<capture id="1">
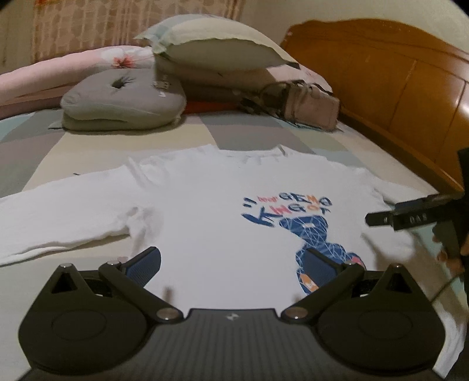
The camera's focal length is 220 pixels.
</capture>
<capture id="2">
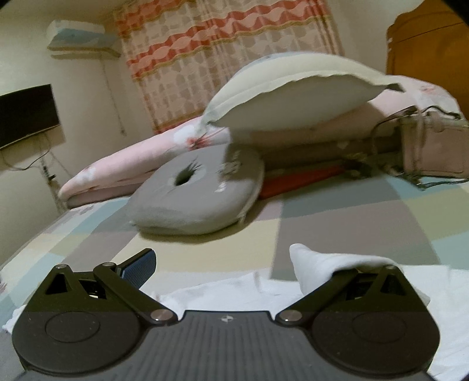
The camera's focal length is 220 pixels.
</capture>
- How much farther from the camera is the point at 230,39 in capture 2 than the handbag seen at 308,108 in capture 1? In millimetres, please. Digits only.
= 1115
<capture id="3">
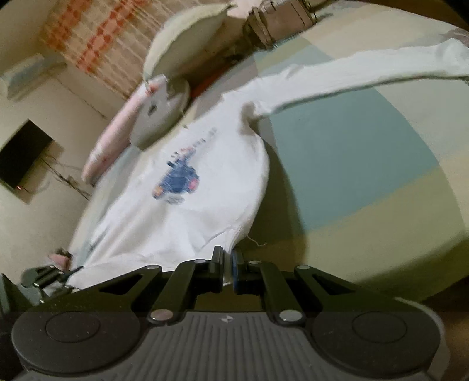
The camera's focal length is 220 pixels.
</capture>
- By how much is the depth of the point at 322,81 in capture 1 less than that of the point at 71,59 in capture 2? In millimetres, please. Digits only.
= 668
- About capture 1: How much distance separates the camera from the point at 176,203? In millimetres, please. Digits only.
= 260
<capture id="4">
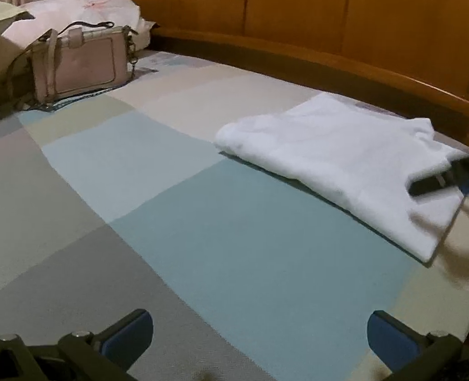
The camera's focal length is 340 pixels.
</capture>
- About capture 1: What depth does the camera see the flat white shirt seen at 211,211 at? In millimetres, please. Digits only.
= 261
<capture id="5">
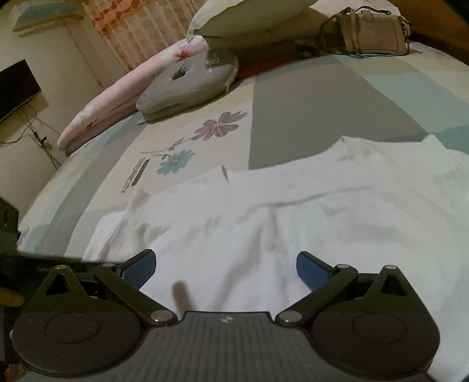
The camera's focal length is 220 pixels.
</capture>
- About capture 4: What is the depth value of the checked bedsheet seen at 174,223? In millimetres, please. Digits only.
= 313
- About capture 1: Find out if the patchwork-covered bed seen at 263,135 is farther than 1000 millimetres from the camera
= No.
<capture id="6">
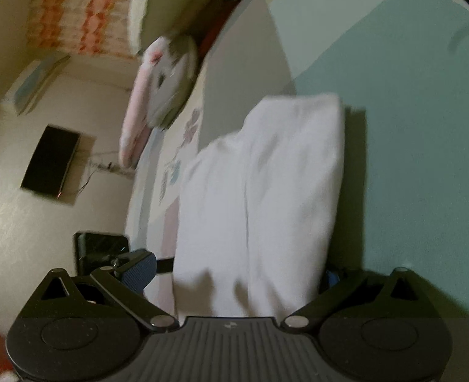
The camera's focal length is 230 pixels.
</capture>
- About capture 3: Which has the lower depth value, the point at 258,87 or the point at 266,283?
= point at 266,283
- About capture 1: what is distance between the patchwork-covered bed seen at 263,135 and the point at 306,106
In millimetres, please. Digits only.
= 283
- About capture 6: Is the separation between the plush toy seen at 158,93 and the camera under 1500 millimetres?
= Yes.
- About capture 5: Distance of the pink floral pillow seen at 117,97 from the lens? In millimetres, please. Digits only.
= 816
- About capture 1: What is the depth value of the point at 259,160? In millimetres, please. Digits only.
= 387
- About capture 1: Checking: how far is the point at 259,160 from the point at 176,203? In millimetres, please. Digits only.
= 187
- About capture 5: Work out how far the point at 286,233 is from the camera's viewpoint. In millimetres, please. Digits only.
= 159
